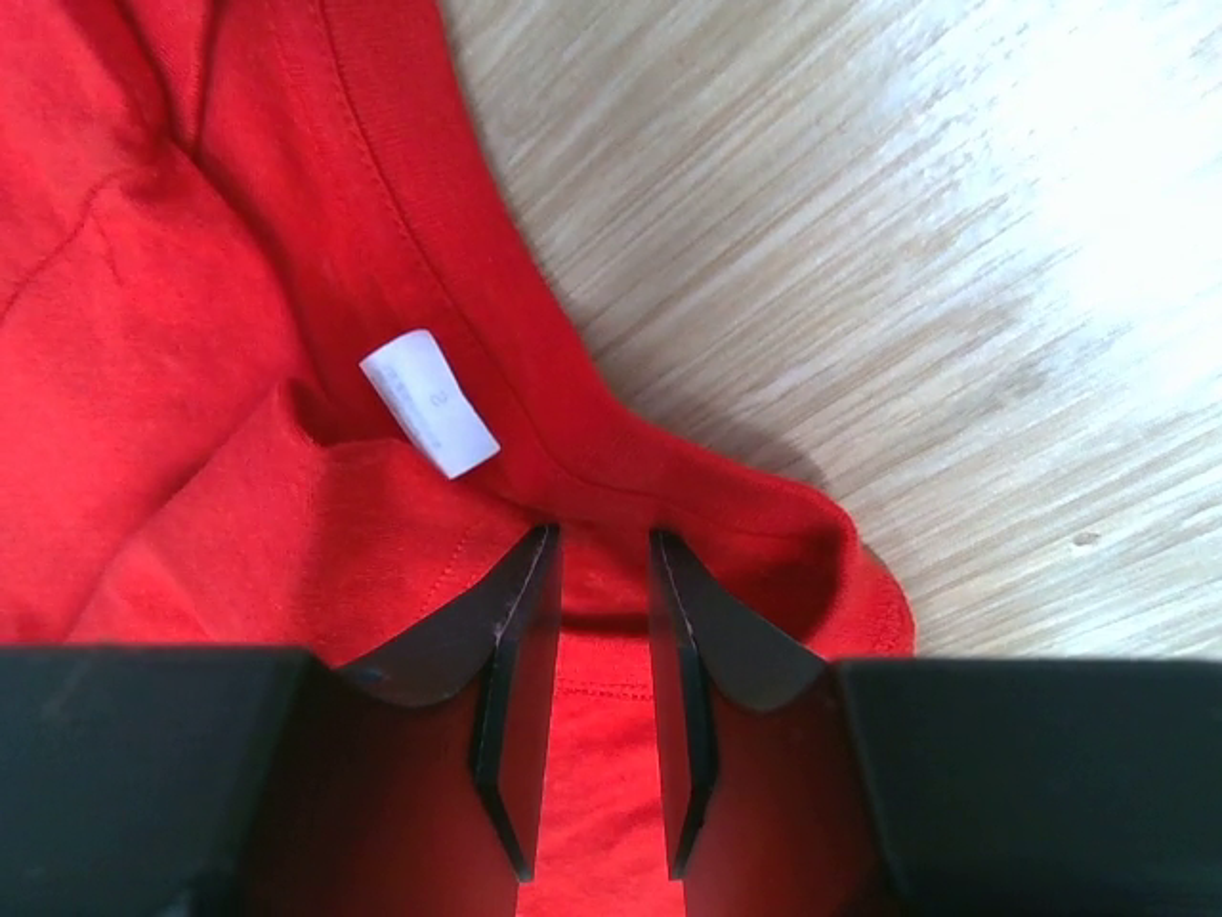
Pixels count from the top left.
(1) width of the white label near [409, 373]?
Solution: 0.5 inches
(2) In the real world, how long is the white label near [409, 373]?
A. 1.0 inches
B. 0.5 inches
C. 0.2 inches
D. 0.1 inches
Solution: A
(3) Say the depth of the red cloth near [249, 191].
A. 3.4 inches
B. 10.9 inches
C. 5.1 inches
D. 7.4 inches
Solution: C
(4) Give me the depth of the white label near [409, 373].
A. 5.1 inches
B. 1.8 inches
C. 3.0 inches
D. 1.0 inches
Solution: A
